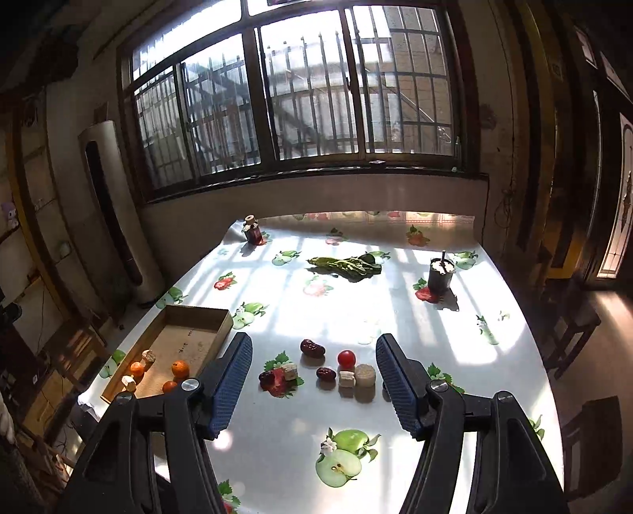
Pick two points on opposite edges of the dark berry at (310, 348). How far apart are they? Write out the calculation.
True size ≈ 4.4 cm
Edge pixels: (300, 343), (323, 355)
Apparent size = √((323 − 300)² + (355 − 343)²) = 26 px
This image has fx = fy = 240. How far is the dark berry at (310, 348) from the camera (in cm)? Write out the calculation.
Depth = focal length × true size / apparent size = 240 × 4.4 / 26 = 40.6 cm
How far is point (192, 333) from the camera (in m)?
0.486
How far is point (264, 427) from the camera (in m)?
0.304
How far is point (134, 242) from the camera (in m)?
1.640
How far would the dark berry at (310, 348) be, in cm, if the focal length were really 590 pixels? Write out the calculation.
Depth = focal length × true size / apparent size = 590 × 4.4 / 26 = 99.8 cm
